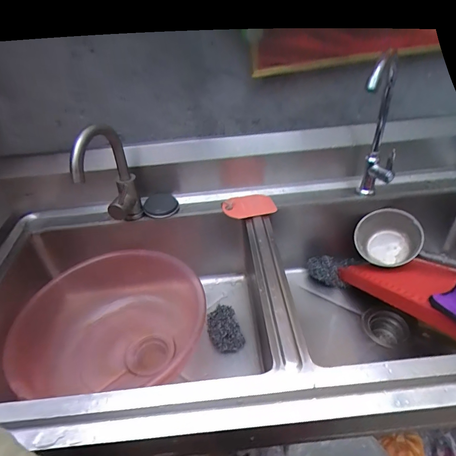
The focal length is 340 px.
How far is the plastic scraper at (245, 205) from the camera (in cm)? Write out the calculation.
Endpoints: (222, 211), (274, 202)
Real size ≈ 12.3 cm
Apparent size = √((274 − 222)² + (211 − 202)²) = 53 px
Distance from the camera = focal length × real size / apparent size = 340 × 12.3 / 53 = 78.9 cm
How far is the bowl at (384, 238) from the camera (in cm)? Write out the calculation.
Endpoints: (353, 238), (424, 238)
Real size ≈ 17.5 cm
Apparent size = 424 − 353 = 71 px
Distance from the camera = focal length × real size / apparent size = 340 × 17.5 / 71 = 83.8 cm
